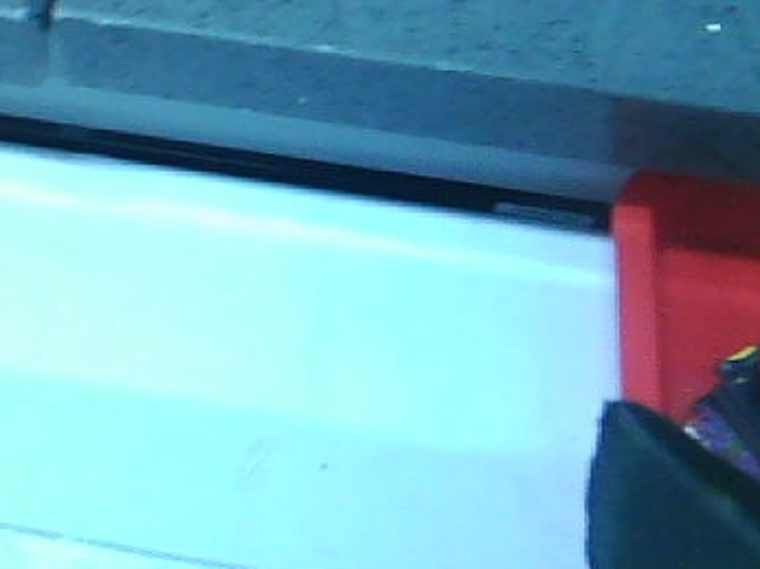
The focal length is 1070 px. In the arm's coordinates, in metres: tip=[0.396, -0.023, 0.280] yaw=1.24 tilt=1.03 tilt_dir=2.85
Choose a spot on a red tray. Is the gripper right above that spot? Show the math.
Red tray: at (712, 255)
Where the gripper would land: below the picture
Gap right in the picture ≈ 0.169 m
Gap up in the picture ≈ 0.187 m
Picture right, in the arm's axes = (cos(yaw), sin(yaw)) = (cos(1.24), sin(1.24)) = (0.325, 0.946)
Picture up, in the arm's axes = (-sin(yaw), cos(yaw)) = (-0.946, 0.325)
Move = gap right × picture right + gap up × picture up = 0.169 × (0.325, 0.946) + 0.187 × (-0.946, 0.325) = (-0.122, 0.221) m
Goal = tip + move = (0.396, -0.023) + (-0.122, 0.221) = (0.274, 0.198) m
Length of the move = √((-0.122)² + 0.221²) = 0.252 m
Lined up (within 0.02 m)? 0.252 ≥ 0.02, so no
